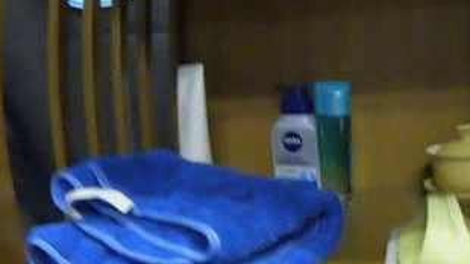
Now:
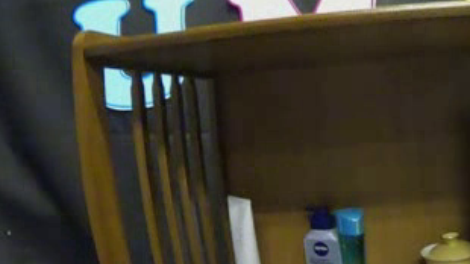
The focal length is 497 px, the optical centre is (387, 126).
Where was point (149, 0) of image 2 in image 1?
out of view
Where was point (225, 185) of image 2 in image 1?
[176, 58]
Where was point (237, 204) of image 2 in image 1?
[187, 73]
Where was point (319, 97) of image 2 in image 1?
out of view
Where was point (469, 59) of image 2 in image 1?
out of view
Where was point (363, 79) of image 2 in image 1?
out of view
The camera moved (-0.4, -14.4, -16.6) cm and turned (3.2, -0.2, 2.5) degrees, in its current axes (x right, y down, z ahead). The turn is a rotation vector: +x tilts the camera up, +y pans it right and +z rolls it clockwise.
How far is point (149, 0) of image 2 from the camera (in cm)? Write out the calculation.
Same point in image 1: out of view, so can't triangulate
Estimated depth ≈ 102.7 cm
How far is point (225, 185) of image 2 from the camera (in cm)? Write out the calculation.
Same point in image 1: (176, 58)
Lens distortion: too large to triangulate
Estimated depth ≈ 72.3 cm
